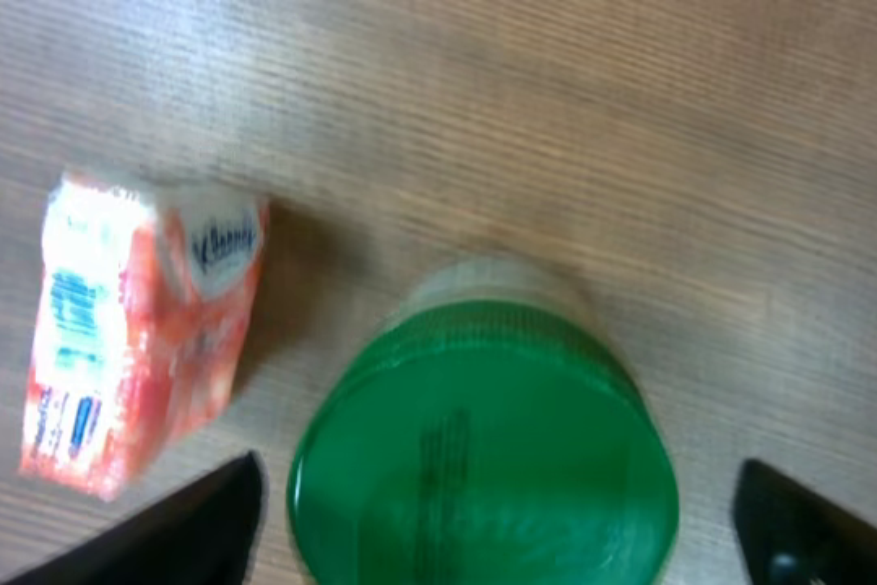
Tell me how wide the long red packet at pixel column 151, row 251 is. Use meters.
0.052

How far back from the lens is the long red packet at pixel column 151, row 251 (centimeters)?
11.0

